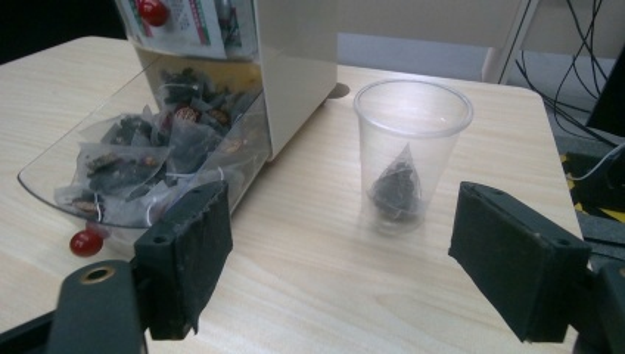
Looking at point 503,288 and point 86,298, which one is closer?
point 86,298

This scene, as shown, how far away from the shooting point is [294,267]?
220mm

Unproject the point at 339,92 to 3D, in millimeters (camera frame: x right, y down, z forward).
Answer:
(36, -109, 413)

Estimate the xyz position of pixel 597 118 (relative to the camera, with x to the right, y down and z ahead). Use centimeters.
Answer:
(102.2, -20.8, 113.8)

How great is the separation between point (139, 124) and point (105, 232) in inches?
3.69

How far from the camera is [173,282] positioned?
0.066 m

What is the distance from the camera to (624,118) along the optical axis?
1.099 metres

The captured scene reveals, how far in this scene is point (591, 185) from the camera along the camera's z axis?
45.34 inches

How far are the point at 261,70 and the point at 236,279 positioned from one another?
5.73 inches

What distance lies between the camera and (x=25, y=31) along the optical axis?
776mm

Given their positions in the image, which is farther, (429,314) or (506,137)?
(506,137)

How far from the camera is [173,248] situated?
64 mm

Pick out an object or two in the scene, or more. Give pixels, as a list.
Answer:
- clear plastic cup [411, 151]

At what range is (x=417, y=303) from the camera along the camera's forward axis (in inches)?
7.82

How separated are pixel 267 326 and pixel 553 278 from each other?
0.162 metres

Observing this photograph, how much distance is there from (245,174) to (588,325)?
0.699 ft

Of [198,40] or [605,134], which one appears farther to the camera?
[605,134]

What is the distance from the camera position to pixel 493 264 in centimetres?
8.2
